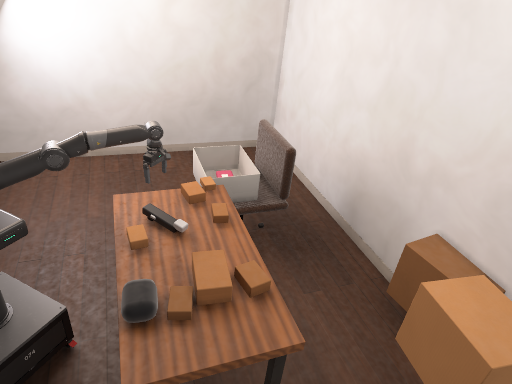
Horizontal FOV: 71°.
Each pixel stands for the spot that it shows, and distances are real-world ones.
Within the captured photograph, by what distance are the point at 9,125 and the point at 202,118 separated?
1.869m

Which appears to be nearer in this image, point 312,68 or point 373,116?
point 373,116

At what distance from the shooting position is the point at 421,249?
2069 millimetres

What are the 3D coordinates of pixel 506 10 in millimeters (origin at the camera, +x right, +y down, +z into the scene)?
(1184, -858, 1708)

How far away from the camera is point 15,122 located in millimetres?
3458

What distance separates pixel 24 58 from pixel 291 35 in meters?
2.530

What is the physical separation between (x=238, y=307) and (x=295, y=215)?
1.928 meters

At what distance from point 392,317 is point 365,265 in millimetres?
492

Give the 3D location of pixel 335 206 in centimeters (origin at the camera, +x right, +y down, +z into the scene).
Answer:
(72.3, 13.2, 328.5)

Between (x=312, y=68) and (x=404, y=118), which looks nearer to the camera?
(x=404, y=118)

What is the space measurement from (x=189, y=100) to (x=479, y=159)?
2.881 meters

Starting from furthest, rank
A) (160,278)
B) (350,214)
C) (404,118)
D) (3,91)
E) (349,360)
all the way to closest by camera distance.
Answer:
1. (3,91)
2. (350,214)
3. (404,118)
4. (349,360)
5. (160,278)

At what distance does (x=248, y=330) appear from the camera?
134.8 centimetres

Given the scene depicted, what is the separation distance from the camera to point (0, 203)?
3.020 metres

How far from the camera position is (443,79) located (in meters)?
2.073

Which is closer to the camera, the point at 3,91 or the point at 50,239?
the point at 50,239

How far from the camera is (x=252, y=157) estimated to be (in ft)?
13.879

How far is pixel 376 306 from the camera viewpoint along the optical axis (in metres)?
2.463

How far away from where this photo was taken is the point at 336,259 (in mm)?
2836

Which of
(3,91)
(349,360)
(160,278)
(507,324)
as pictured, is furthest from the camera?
(3,91)

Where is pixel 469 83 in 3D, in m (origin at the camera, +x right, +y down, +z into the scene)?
(1.136, -0.577, 1.923)

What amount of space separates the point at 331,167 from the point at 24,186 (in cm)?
278.4

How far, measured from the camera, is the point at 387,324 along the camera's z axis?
234.1 cm
